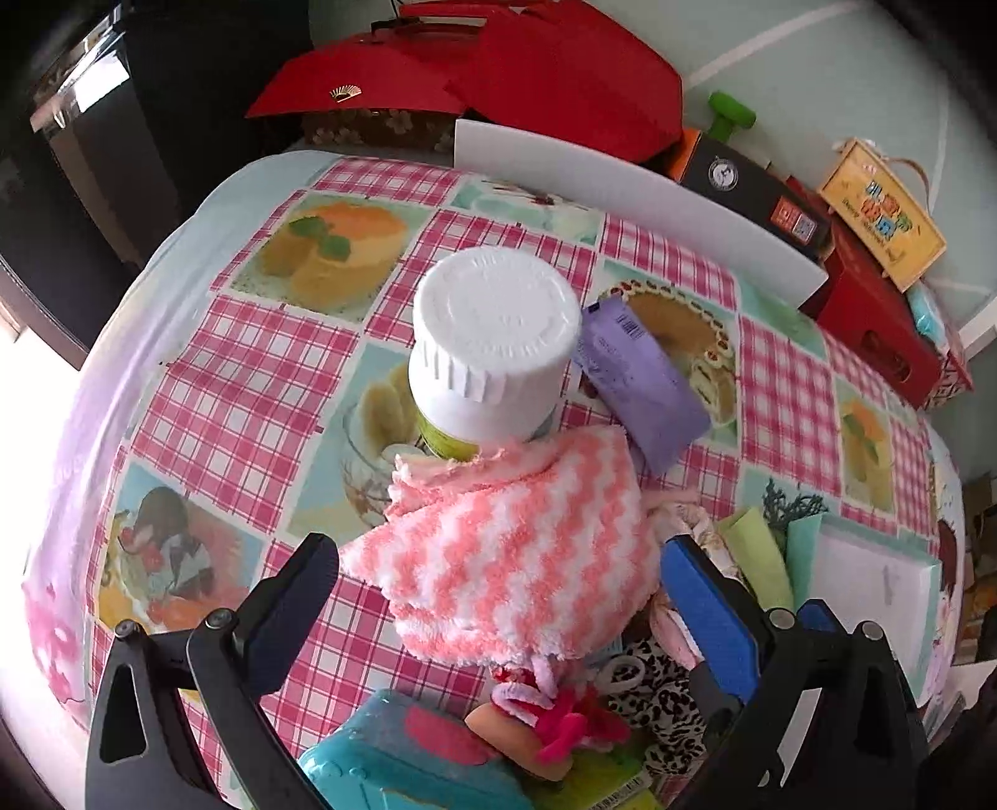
Question: to bring the white-capped bottle to the purple packet, closer to camera or farther from camera?
Answer: farther

Question: Would a 6.3 centimetres gap between the fingers be too small for the white-capped bottle? (yes/no)
Answer: no

Question: Along the camera's depth axis, is the pink-and-white striped cloth seen at <518, 549> farther or closer than the purple packet?
Answer: closer

Question: Picture-wise, is the white-capped bottle up or down from the pink-and-white striped cloth seen at <518, 549>?
Answer: up

Question: If someone slid the purple packet over to the pink-and-white striped cloth seen at <518, 549>, would it travel up or down in the frame?
Answer: down

